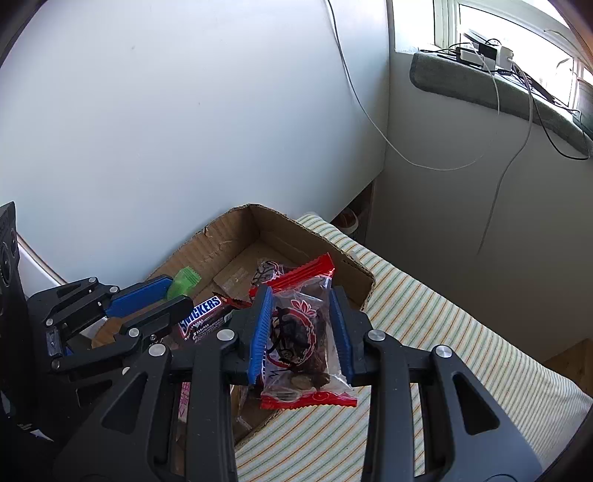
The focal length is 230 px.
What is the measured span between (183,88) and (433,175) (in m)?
0.51

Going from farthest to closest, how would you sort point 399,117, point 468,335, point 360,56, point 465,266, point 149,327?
point 465,266 → point 399,117 → point 360,56 → point 468,335 → point 149,327

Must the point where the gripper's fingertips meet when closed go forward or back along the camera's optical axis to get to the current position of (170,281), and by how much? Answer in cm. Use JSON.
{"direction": "forward", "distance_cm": 1.9}

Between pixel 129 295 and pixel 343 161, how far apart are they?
0.38m

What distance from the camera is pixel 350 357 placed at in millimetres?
71

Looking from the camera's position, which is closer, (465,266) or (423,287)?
(423,287)

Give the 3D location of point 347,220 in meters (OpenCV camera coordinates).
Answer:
(0.137, -0.039, 0.618)

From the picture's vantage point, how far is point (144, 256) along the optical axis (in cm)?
19.6

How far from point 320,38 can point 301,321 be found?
317mm

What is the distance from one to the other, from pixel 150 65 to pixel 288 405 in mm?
246

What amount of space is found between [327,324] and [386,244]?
654mm

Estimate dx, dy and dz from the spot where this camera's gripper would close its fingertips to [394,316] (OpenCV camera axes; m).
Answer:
(0.095, 0.045, 0.071)

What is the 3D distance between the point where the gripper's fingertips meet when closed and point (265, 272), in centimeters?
8.1

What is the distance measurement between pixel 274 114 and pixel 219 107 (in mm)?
73

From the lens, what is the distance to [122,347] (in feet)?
0.28

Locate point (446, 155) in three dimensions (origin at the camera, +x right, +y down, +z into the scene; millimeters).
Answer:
(317, -166, 389)

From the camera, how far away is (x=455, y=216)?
45.0cm

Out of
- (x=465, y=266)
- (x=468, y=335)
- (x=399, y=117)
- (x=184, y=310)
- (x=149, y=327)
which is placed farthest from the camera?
(x=465, y=266)

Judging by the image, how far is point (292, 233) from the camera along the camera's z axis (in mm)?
227

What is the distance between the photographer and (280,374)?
0.10 meters

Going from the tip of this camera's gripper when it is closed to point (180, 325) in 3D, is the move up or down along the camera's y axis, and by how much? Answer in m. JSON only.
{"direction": "down", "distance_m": 0.046}

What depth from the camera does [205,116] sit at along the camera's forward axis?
0.18 meters

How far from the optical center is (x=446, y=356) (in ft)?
0.20

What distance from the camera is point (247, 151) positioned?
0.24 m

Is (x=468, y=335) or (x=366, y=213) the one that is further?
(x=366, y=213)

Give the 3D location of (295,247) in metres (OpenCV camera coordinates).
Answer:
(-0.002, 0.014, 0.239)

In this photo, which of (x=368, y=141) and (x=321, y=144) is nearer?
(x=321, y=144)
